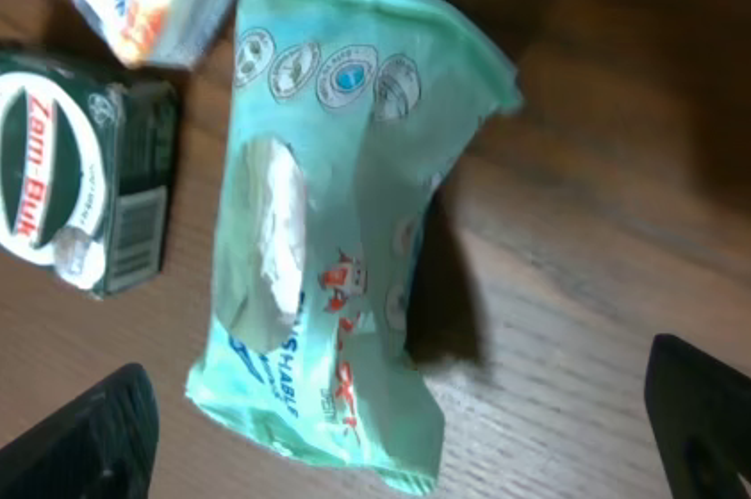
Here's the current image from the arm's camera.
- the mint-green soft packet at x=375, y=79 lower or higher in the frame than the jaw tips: Higher.
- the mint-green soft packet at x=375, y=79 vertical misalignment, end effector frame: 1.8 inches up.
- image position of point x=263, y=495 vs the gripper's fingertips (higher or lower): Lower.
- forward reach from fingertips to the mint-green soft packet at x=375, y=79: 1.5 inches.
